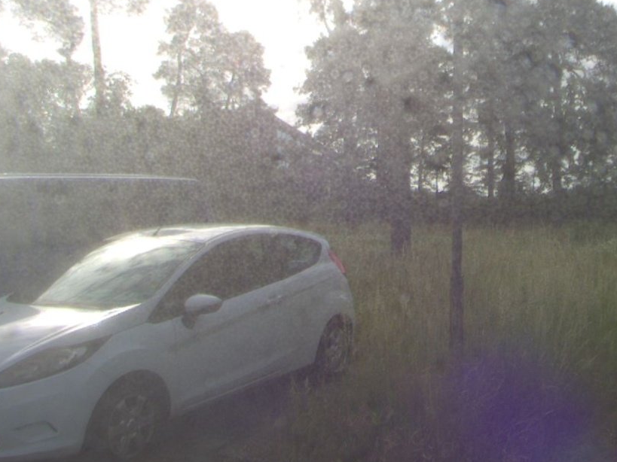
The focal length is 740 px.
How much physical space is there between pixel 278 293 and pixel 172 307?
3.77 feet

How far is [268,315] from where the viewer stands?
19.6 feet

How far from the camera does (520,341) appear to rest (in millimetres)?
5144

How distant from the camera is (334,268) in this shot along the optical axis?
7005 millimetres

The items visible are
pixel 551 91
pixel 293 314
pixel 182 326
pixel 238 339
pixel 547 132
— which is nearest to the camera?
pixel 182 326

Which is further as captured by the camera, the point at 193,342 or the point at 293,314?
the point at 293,314

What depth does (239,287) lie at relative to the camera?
6373 millimetres

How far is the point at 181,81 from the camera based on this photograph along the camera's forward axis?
67.3 metres

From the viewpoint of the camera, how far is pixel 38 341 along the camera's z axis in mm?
4743

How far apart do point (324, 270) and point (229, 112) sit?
57.9m

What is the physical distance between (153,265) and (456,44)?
339 centimetres

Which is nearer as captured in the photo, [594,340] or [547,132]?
[594,340]

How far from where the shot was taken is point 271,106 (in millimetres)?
63294

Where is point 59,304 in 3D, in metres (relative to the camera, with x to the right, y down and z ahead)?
(-1.70, 0.49, 5.29)

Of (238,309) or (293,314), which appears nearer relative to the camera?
(238,309)

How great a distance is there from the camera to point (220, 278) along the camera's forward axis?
6.44 meters

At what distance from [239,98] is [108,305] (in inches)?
2382

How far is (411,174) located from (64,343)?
45.8 ft

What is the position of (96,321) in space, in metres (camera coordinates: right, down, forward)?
(-1.34, 0.55, 4.86)

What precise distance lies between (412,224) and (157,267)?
11566 mm

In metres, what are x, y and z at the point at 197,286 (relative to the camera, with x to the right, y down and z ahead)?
(-0.95, 0.46, 6.56)

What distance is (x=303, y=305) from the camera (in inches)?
253

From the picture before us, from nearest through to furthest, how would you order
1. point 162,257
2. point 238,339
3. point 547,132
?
point 238,339
point 162,257
point 547,132
